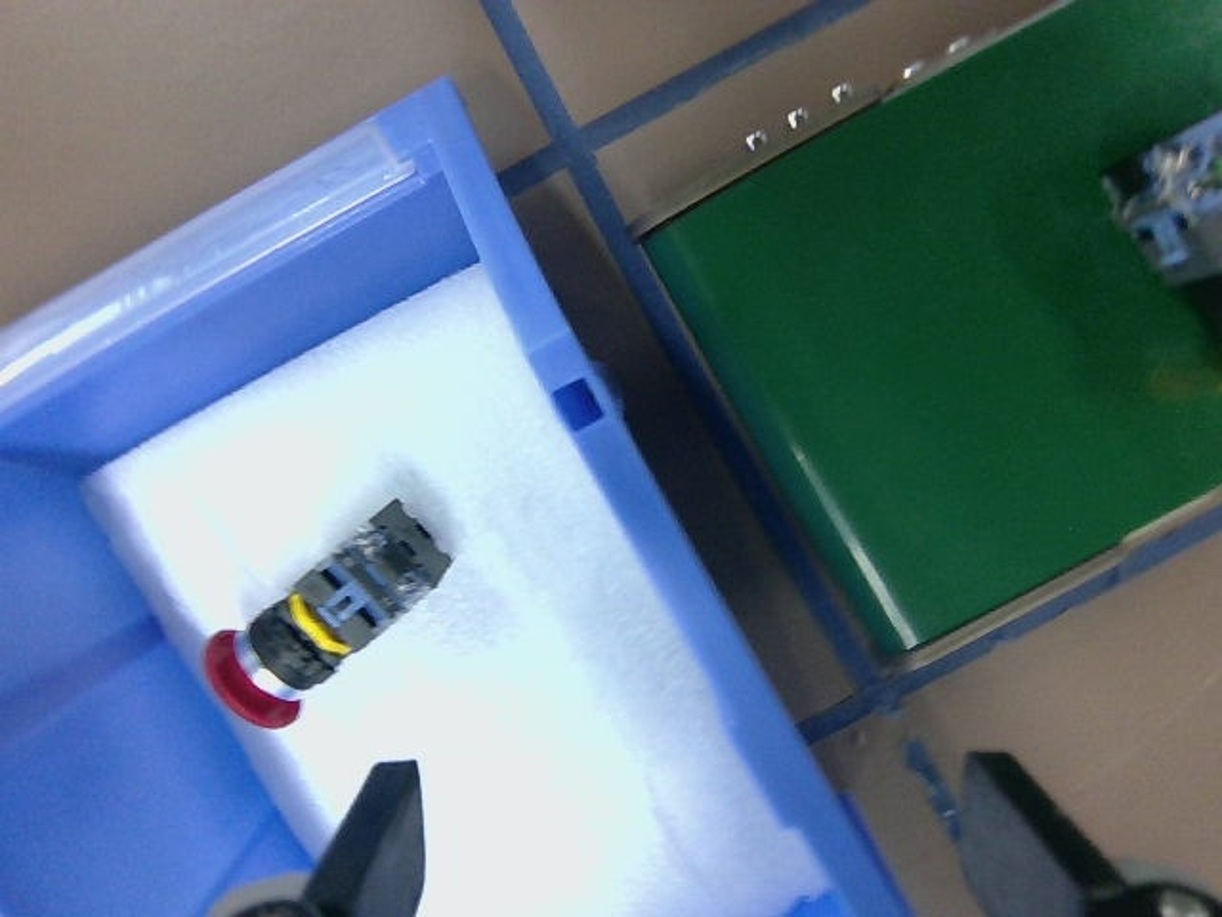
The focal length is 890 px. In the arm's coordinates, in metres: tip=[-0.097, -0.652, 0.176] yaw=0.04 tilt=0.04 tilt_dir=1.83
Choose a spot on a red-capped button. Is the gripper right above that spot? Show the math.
Red-capped button: pixel (260, 707)
Spot straight below the gripper: (659, 597)
Error right in the picture ~ -0.129 m
Error up in the picture ~ -0.027 m
Picture right, in the arm's axes = (cos(yaw), sin(yaw)) = (cos(0.04), sin(0.04)) = (0.999, 0.040)
Picture up, in the arm's axes = (-sin(yaw), cos(yaw)) = (-0.040, 0.999)
Move = error right * picture right + error up * picture up = -0.129 * (0.999, 0.040) + (-0.027) * (-0.040, 0.999) = (-0.128, -0.032) m
New position = tip + move = (-0.097, -0.652) + (-0.128, -0.032) = (-0.225, -0.684) m
Length of the move = sqrt((-0.128)**2 + (-0.032)**2) = 0.132 m
Lined up (within 0.02 m)? 0.132 >= 0.02, so no
